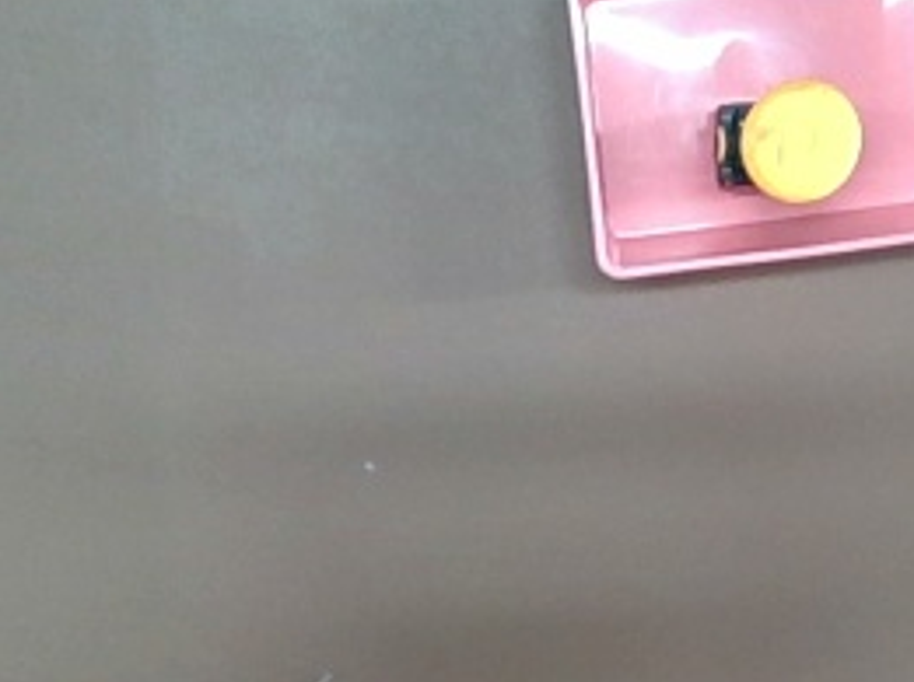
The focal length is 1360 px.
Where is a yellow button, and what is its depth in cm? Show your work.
Location: (800, 131)
Edges: (740, 141), (863, 141)
Size in pixels = 863 − 740 = 123 px
True size ≈ 4.0 cm
Depth = focal length × true size / size in pixels = 1360 × 4.0 / 123 = 44.2 cm
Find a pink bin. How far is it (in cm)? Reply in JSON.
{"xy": [887, 1], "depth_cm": 50.6}
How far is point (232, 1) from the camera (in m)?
0.504
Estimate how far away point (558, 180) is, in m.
0.521
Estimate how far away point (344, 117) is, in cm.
51.5
